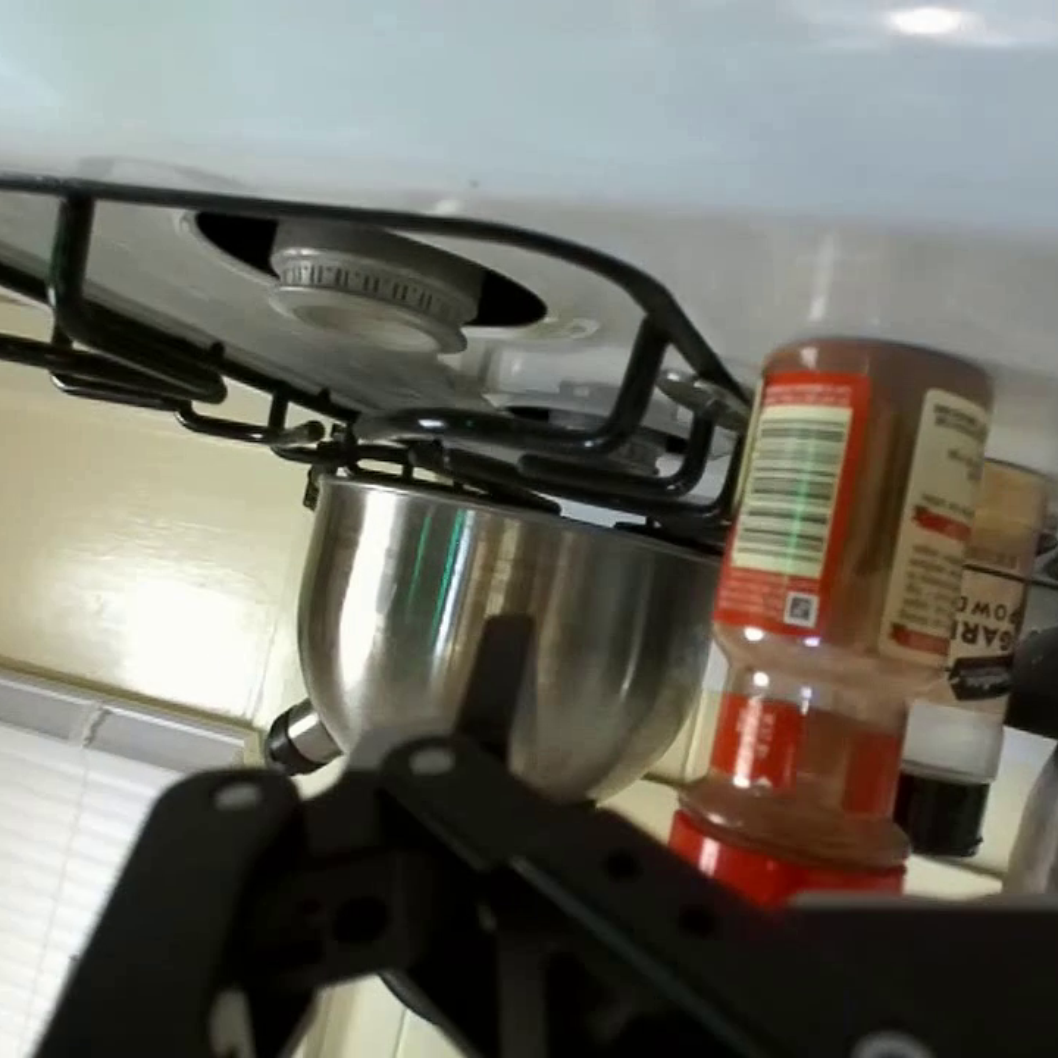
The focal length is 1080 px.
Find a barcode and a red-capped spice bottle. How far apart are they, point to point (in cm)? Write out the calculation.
Barcode: pixel (781, 538), depth ≈ 19.8 cm
Red-capped spice bottle: pixel (866, 443), depth ≈ 19.4 cm
Difference in the image plane ≈ 2.3 cm
Depth difference = 19.8 − 19.4 = 0.4 cm
Distance = √(difference in the image plane² + depth difference²) = √(2.3² + 0.4²) = 2.3 cm
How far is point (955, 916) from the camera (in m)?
0.094
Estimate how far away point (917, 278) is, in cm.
16.0
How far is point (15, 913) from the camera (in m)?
1.024
